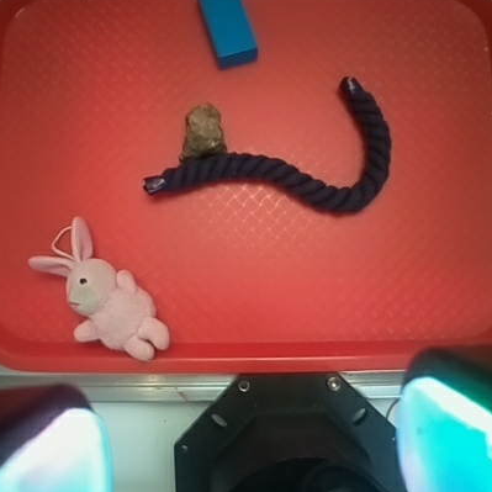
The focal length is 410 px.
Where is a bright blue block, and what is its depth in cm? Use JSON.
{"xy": [227, 21], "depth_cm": 28.3}
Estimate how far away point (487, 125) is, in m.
0.29
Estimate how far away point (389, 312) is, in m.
0.28
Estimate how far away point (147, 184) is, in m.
0.28
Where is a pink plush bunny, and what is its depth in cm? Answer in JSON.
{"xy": [104, 300], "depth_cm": 25.8}
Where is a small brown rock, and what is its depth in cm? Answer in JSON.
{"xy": [204, 130], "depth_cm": 26.9}
